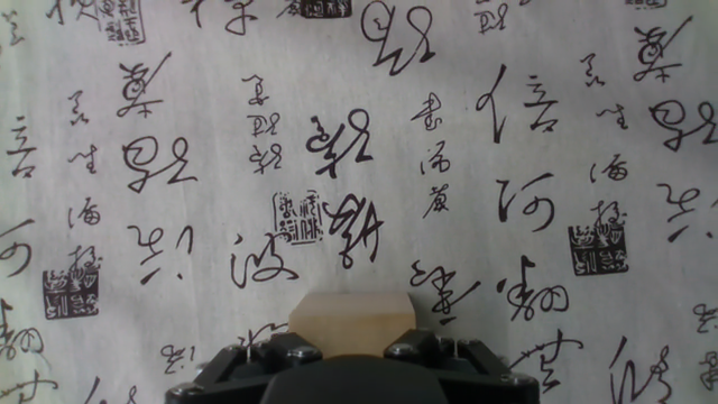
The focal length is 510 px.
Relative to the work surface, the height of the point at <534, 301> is 0 millimeters.
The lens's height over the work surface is 297 millimeters.
